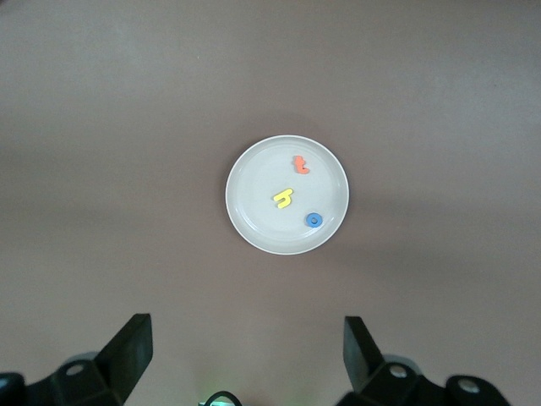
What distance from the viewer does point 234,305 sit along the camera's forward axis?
23.96 inches

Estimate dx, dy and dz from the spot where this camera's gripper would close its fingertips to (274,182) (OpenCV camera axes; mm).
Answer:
(14, -96, 377)

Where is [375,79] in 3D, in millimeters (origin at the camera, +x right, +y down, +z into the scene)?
(159, -193, 502)

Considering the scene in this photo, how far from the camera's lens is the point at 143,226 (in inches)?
22.35

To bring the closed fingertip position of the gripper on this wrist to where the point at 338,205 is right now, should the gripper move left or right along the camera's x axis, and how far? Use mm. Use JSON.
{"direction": "right", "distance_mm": 119}

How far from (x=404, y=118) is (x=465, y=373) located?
518 mm

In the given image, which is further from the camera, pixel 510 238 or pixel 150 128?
pixel 510 238

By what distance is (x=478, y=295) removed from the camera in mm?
599

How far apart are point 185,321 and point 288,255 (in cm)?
23.8

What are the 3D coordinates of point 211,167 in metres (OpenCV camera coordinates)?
(-0.100, -0.060, 0.540)

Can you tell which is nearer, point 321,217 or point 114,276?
point 321,217

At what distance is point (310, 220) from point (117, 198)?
0.330 metres

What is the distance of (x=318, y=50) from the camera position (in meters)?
0.492

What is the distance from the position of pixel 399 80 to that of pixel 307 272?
1.156ft

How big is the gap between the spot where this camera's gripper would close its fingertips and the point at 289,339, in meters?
0.507

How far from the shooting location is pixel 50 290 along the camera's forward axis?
60.2 centimetres

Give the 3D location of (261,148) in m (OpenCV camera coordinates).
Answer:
(-0.017, -0.088, 0.517)

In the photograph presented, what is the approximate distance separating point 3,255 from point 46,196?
14.6 cm

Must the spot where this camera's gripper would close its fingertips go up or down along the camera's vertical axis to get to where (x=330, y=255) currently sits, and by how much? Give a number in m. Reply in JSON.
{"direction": "down", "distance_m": 0.032}

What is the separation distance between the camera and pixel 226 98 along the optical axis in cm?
51.1

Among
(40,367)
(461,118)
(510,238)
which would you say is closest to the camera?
(461,118)

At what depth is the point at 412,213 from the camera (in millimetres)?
559

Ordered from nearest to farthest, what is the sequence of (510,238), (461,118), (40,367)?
1. (461,118)
2. (510,238)
3. (40,367)

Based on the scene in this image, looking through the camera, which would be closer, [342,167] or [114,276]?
[342,167]

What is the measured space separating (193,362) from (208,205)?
1.073 feet

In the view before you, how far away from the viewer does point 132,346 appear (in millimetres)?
128

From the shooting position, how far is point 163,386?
0.660 m
